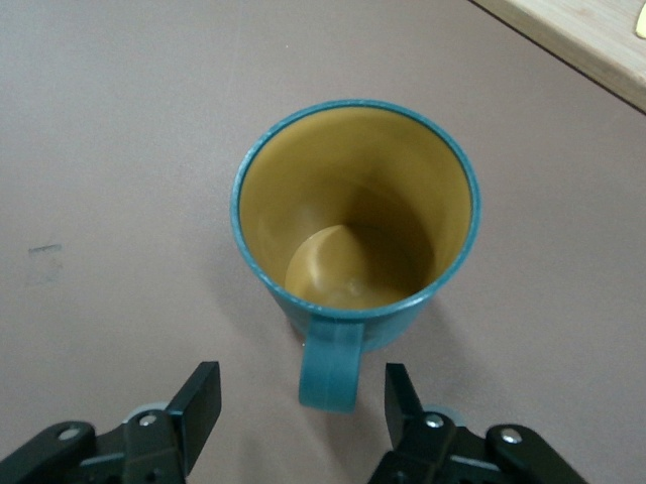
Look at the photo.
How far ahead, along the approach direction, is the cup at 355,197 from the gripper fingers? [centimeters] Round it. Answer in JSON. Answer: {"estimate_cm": 4}
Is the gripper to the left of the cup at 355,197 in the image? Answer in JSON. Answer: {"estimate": true}
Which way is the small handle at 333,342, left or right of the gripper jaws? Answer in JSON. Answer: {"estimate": "right"}
